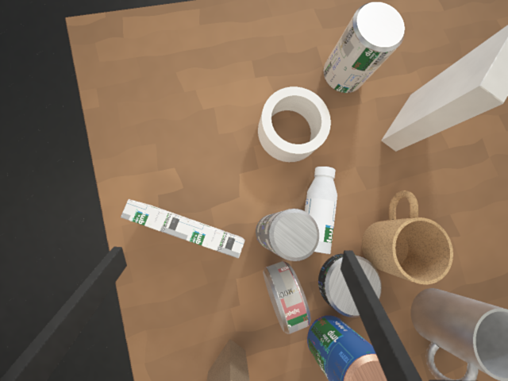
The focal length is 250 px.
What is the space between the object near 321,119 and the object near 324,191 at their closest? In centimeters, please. 2.3
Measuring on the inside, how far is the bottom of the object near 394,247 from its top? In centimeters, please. 7.3
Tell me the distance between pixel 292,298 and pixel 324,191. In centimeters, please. 15.2
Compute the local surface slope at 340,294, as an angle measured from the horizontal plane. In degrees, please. 0
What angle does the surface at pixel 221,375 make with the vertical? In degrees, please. 0
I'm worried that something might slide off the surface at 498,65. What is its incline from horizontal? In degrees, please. 1
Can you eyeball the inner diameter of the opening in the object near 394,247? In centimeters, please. 7.7
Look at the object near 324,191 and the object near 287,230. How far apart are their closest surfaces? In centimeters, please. 1.4
